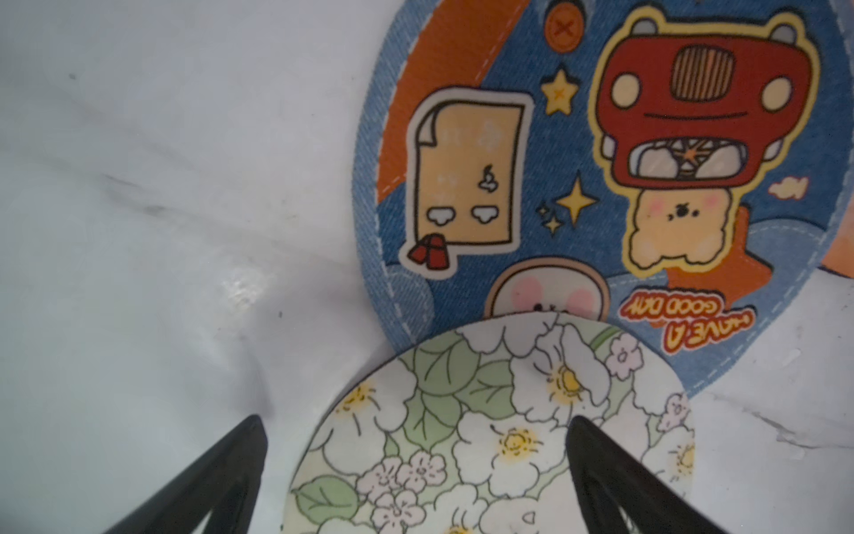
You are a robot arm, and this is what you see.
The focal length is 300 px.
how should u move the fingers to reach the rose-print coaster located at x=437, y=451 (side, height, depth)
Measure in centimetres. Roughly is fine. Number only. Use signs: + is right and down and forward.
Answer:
+1, +2, +1
